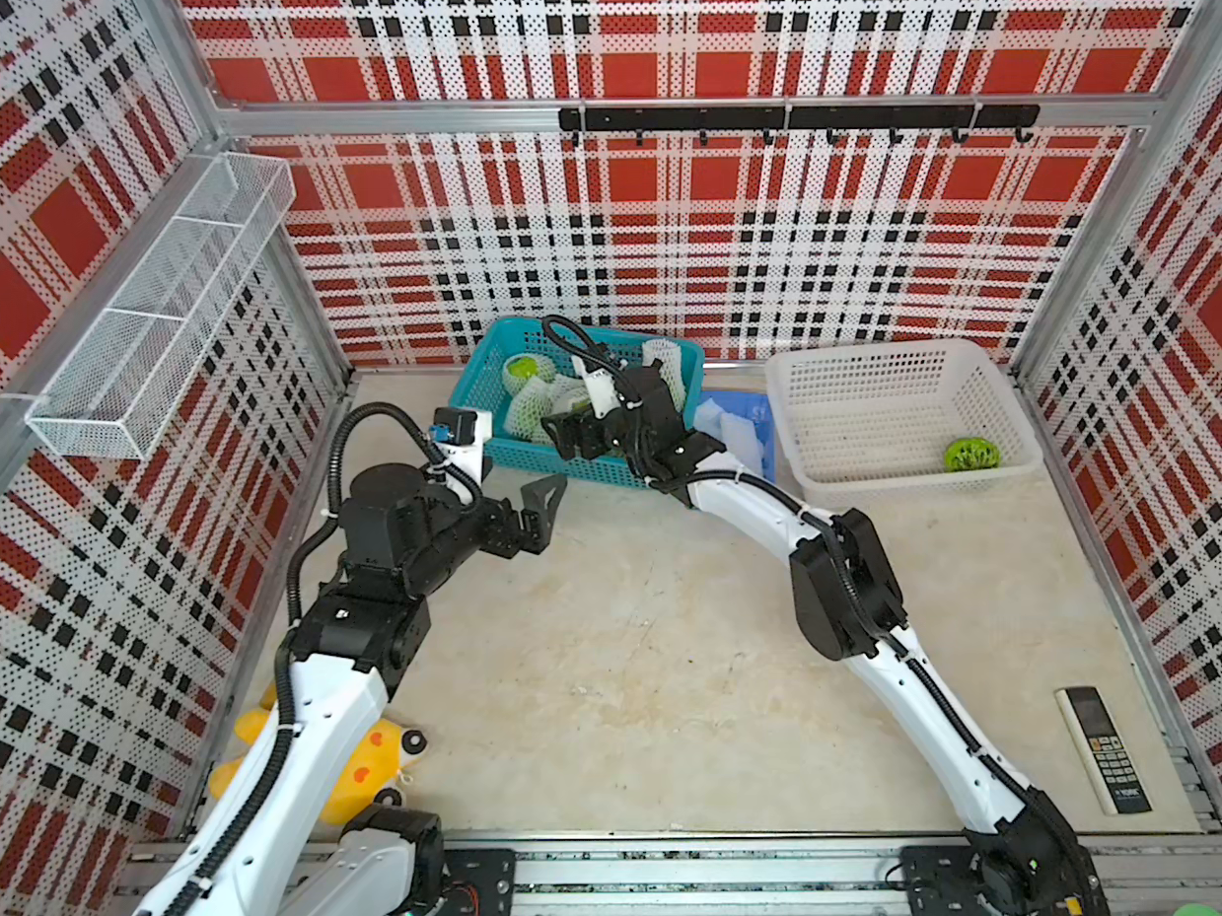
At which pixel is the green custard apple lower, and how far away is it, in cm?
(963, 454), 103.1 cm
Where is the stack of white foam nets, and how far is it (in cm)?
(736, 433), 109.9 cm
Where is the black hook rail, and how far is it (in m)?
(583, 118), 0.895 m
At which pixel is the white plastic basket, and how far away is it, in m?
(880, 419), 1.150 m
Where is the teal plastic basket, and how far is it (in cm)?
(485, 346), 113.8 cm
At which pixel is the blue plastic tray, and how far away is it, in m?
(749, 404), 1.135 m
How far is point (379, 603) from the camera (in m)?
0.567
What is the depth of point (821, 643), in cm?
71.1
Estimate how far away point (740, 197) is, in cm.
103.8
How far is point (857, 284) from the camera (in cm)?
117.0
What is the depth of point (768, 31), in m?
0.852
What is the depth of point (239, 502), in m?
0.987
